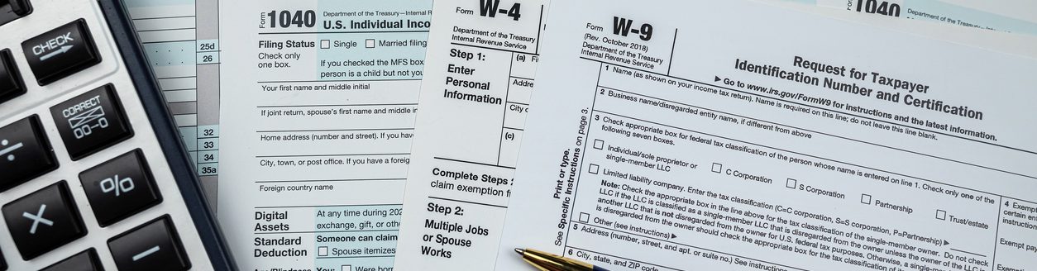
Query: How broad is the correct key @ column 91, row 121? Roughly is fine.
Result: 2 centimetres
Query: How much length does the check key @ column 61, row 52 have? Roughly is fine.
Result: 2 centimetres
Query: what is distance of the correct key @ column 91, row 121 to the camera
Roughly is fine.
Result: 25 centimetres
